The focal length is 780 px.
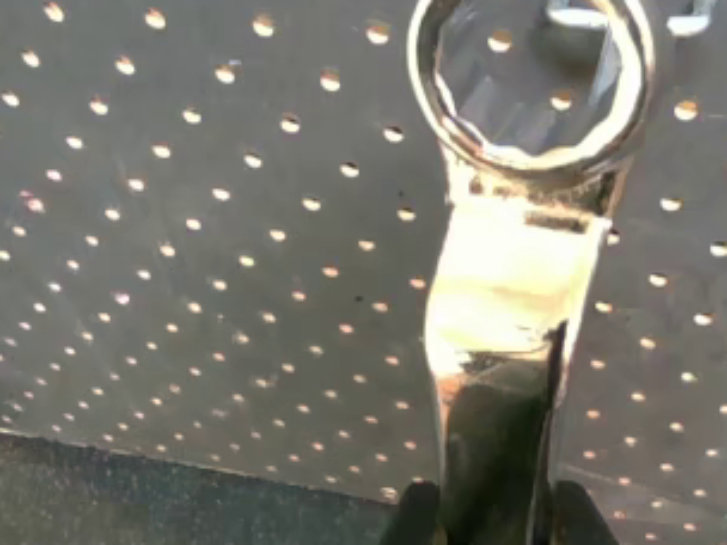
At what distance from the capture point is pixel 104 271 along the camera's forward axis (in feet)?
0.86

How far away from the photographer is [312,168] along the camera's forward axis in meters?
0.20

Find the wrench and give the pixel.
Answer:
(505, 295)

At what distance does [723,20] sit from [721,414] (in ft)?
0.42

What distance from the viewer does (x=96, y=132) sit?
0.698 ft

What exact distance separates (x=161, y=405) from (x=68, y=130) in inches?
5.43

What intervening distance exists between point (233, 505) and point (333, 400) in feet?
0.31

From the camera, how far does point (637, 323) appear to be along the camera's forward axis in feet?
0.66

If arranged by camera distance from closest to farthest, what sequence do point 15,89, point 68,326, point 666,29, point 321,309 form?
point 666,29 → point 15,89 → point 321,309 → point 68,326

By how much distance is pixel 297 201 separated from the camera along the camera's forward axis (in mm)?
208

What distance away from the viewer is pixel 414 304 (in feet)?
0.74

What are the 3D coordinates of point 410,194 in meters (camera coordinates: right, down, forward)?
(0.012, -0.019, 0.193)

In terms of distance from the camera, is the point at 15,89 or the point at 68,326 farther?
the point at 68,326

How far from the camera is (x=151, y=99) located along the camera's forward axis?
0.20 m

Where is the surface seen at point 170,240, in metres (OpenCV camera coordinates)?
(-0.055, -0.010, 0.237)

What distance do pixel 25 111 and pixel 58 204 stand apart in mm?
35

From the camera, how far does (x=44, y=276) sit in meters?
0.27

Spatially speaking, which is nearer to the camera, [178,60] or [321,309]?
[178,60]

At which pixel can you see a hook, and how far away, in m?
(697, 13), 0.135 m
